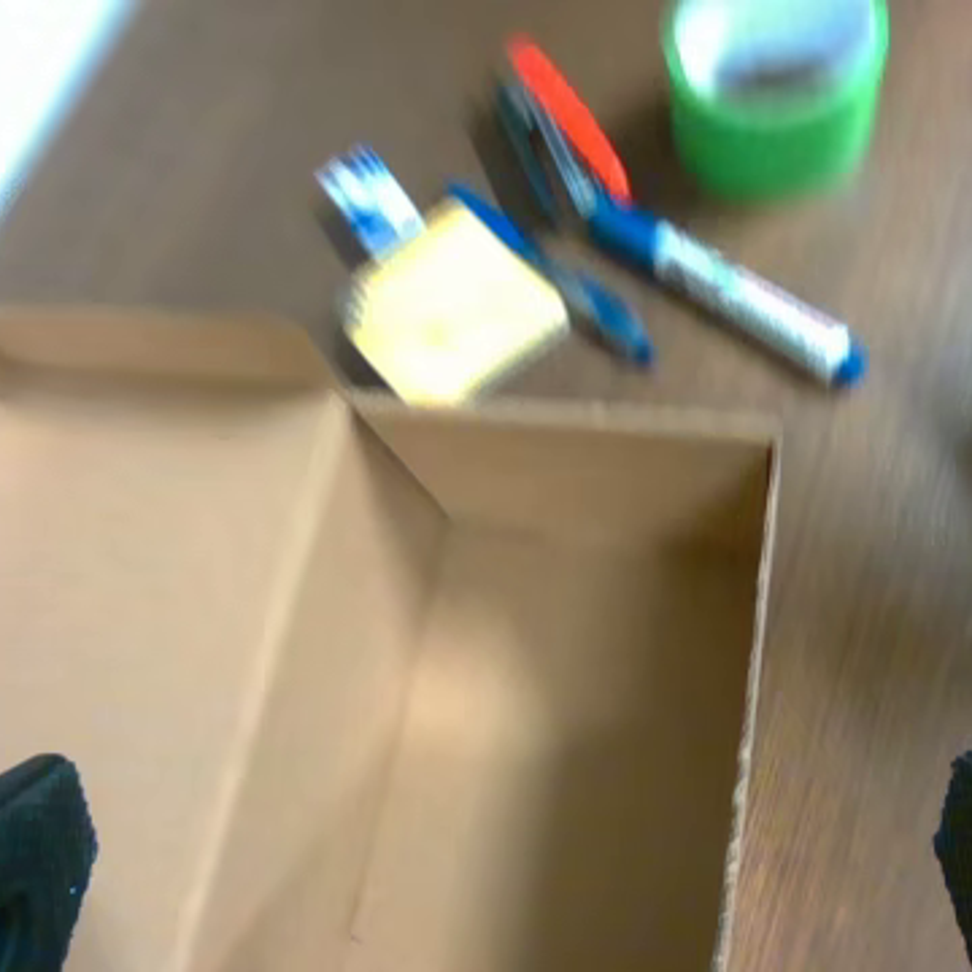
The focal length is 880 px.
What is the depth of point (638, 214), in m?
0.391
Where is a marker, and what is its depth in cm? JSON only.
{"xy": [592, 301], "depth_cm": 38.3}
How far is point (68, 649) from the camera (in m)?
0.263
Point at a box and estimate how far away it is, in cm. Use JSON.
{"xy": [365, 622], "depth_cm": 30.2}
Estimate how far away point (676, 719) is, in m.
0.314
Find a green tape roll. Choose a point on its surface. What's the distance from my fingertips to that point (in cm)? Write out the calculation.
Where the fingertips would meet: pixel (516, 798), depth ~ 9.5 cm
Green tape roll: pixel (773, 144), depth ~ 36.0 cm
Ahead = object depth - fingertip depth = 36.0 - 9.5 = 26.5 cm
Right of the fingertips ~ 10.3 cm
Down from the fingertips ~ -17.5 cm
Total distance = sqrt(ahead**2 + right**2 + down**2) = sqrt(26.5**2 + 10.3**2 + (-17.5)**2) = 33.4 cm
